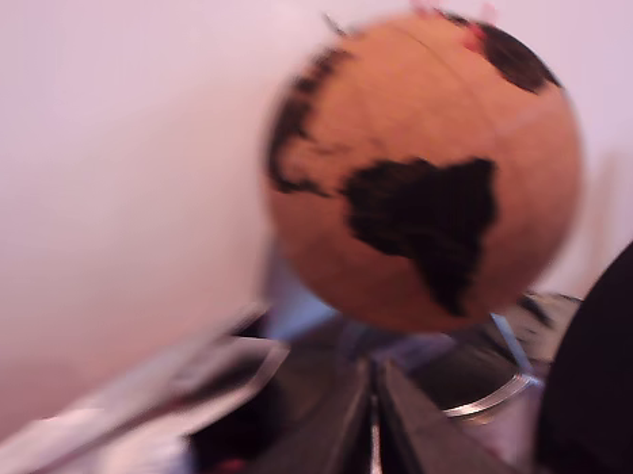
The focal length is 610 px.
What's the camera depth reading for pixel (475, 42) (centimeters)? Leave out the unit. 39.5
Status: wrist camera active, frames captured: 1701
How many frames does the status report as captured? 1701 frames
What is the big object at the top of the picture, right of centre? A globe
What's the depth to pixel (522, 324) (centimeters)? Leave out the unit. 56.3
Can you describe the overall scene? A round, patterned object stands out against a pale, pinkish wall. Below it is a blurry clutter of dark and whitish items, with a curved metallic edge and a large black shape on the right.
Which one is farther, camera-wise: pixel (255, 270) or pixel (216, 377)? pixel (255, 270)
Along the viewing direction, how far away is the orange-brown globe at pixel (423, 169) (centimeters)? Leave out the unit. 37.2
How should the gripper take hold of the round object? Gently, around its widest part
